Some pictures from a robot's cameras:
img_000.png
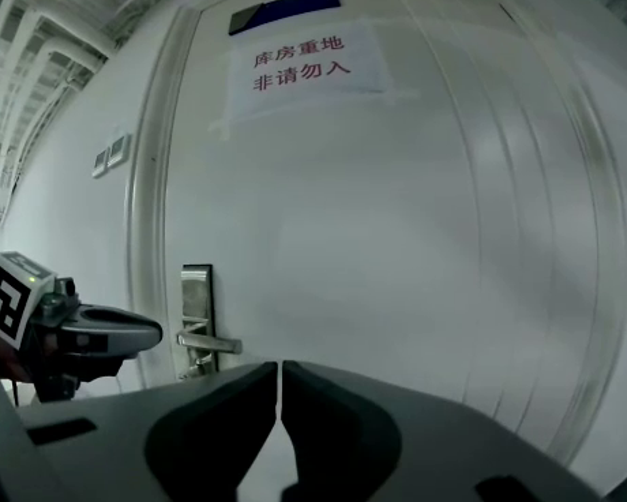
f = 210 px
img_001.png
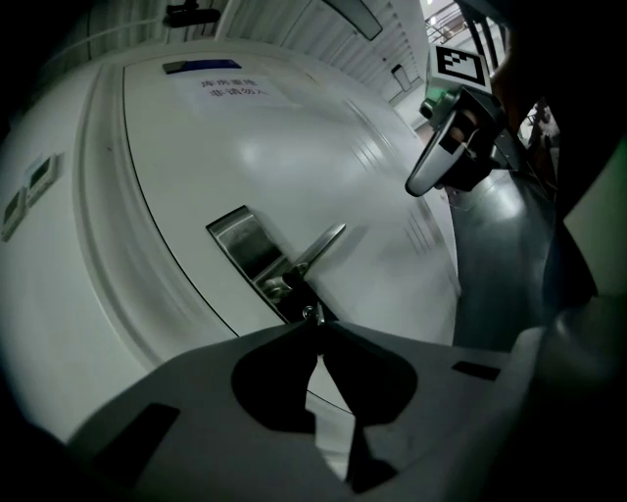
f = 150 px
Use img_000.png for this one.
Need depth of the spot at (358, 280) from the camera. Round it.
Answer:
~12 inches
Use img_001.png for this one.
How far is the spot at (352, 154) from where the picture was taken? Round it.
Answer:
~18 inches
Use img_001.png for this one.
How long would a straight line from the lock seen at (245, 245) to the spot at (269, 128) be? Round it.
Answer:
~12 inches
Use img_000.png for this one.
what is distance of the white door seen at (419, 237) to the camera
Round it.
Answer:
~11 inches
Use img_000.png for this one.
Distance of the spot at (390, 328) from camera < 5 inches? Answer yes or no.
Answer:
No
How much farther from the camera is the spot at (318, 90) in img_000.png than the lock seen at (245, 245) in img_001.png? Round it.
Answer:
4 inches
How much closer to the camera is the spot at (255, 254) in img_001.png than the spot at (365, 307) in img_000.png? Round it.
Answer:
3 inches
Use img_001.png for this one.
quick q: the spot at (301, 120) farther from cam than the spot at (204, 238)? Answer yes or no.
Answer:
Yes
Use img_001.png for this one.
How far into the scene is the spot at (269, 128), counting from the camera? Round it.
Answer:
~12 inches
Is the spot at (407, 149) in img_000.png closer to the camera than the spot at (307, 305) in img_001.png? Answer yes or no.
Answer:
No
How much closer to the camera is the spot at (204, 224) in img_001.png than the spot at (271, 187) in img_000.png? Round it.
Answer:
6 inches
